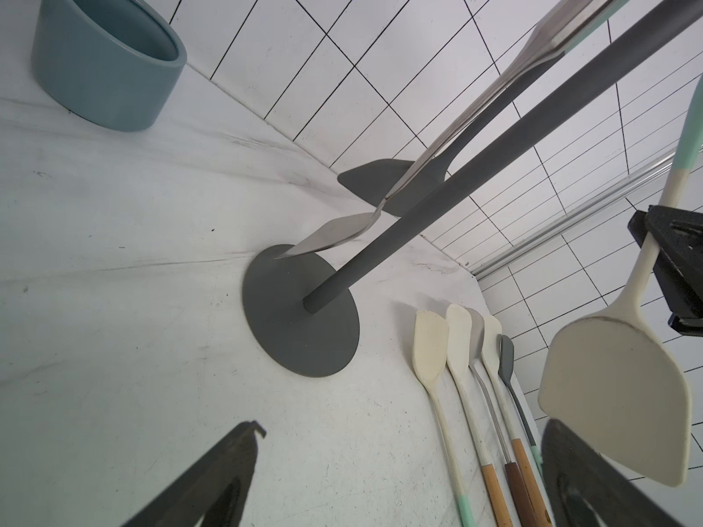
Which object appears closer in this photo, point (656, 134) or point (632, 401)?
point (632, 401)

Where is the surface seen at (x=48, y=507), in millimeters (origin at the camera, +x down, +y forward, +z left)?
(101, 148, 133)

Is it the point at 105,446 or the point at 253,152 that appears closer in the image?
the point at 105,446

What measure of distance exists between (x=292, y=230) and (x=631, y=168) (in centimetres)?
80.5

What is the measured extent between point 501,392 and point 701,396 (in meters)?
0.36

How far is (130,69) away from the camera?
22.6 cm

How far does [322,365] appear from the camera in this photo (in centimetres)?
28.9

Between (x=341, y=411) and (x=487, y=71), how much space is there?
507 mm

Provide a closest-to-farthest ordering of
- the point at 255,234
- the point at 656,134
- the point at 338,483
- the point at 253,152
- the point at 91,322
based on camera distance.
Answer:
the point at 91,322, the point at 338,483, the point at 255,234, the point at 253,152, the point at 656,134

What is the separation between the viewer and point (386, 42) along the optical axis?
1.343 feet

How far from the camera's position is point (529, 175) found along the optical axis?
0.62m

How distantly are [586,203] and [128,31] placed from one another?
0.91m

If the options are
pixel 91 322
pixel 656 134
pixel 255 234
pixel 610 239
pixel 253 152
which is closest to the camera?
pixel 91 322

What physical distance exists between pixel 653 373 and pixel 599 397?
3.7cm

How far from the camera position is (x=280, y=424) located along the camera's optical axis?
0.24 metres

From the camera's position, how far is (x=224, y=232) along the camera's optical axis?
0.947ft

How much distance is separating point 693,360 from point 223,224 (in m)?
0.83

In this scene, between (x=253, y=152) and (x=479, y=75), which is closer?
(x=253, y=152)

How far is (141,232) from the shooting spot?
0.773 feet

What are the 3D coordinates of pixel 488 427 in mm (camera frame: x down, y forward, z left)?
(256, 467, -230)

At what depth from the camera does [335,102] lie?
0.46 m

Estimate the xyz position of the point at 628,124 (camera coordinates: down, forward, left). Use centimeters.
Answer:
(-26.9, 54.4, -57.1)

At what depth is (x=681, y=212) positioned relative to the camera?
177 millimetres
